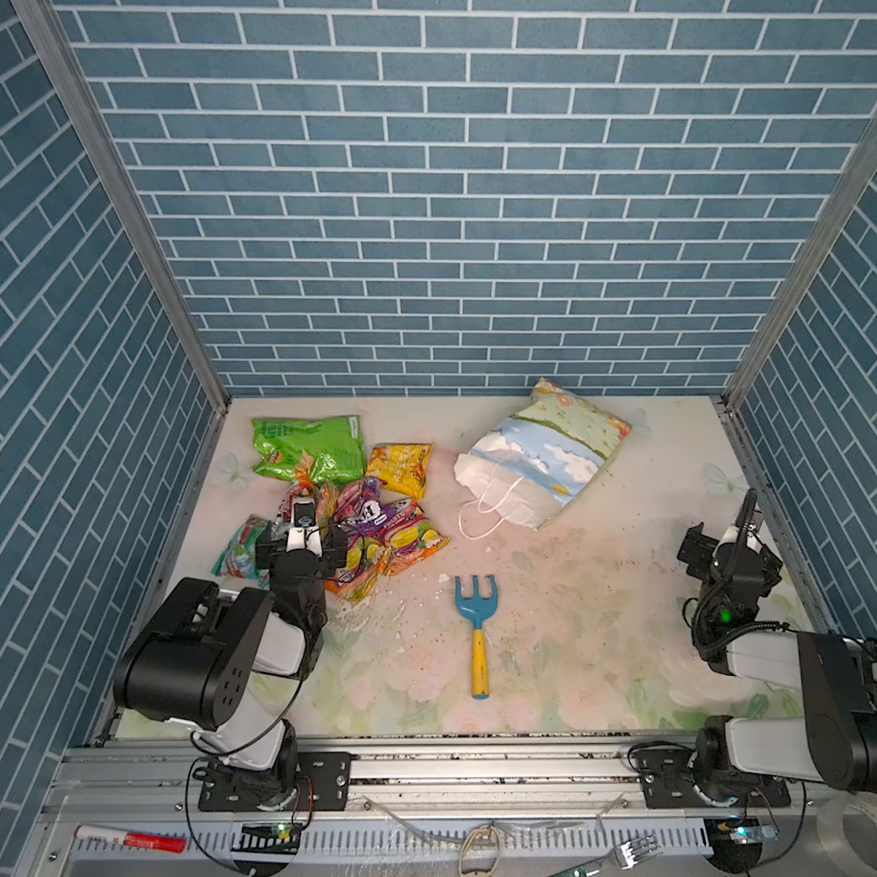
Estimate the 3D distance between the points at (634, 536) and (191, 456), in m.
0.945
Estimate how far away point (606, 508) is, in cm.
107.2
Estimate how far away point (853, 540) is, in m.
0.907
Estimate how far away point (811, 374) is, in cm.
101.0
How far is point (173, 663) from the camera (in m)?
0.464
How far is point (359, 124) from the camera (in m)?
0.839
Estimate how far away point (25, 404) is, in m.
0.710
